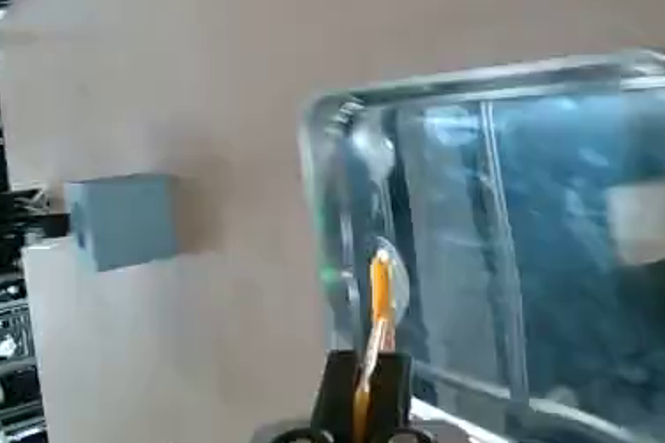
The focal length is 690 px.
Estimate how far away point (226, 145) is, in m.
0.577
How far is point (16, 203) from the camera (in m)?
0.728
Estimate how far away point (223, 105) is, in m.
0.574
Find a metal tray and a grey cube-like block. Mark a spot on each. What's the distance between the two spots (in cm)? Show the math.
Metal tray: pixel (547, 203), depth ≈ 29.8 cm
Grey cube-like block: pixel (120, 212), depth ≈ 67.9 cm
Gap across the image ≈ 35.2 cm
Depth gap = 67.9 - 29.8 = 38.1 cm
Straight-line distance = √(gap across the image² + depth gap²) = √(35.2² + 38.1²) = 51.9 cm
